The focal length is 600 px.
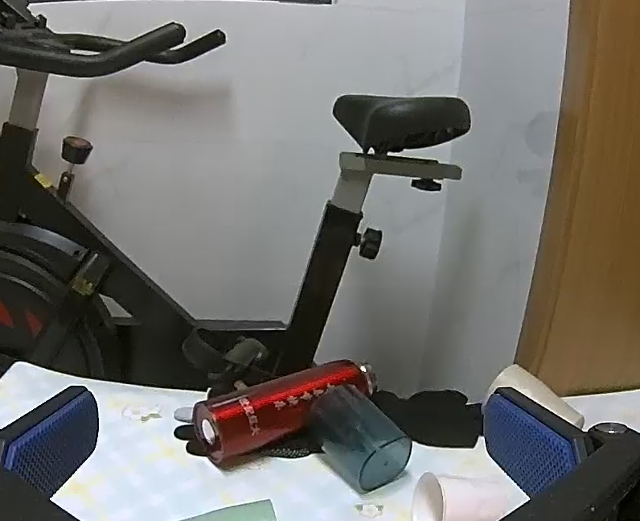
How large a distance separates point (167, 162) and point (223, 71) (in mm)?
213

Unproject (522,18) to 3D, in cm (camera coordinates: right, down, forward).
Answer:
(29.9, -35.2, 79.7)

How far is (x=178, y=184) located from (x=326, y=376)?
0.70 m

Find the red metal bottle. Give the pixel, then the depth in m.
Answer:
[279, 411], 0.550 m

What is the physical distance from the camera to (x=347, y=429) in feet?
1.74

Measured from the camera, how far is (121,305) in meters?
0.98

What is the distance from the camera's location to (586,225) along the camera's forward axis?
639 mm

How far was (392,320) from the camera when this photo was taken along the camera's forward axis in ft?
4.26

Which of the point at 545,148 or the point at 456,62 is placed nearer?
the point at 545,148

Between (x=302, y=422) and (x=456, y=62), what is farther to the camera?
(x=456, y=62)

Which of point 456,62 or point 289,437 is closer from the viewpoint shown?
point 289,437

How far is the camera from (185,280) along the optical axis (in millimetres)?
1240

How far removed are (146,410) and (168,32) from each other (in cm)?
43.5

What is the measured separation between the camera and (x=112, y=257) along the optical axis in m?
0.96

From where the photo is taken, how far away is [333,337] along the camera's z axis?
130.2 centimetres

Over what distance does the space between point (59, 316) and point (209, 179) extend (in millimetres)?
408

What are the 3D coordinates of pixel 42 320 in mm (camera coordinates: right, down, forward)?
(-478, 104, 959)

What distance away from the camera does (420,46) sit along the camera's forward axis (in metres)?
1.11
